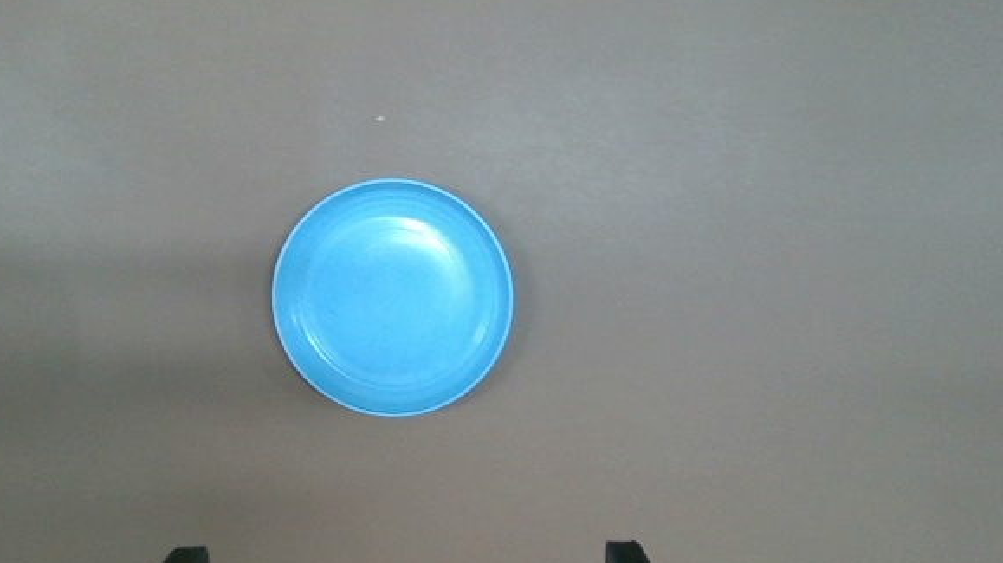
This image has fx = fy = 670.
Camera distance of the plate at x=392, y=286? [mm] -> 557
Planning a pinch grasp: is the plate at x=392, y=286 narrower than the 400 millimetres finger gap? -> yes
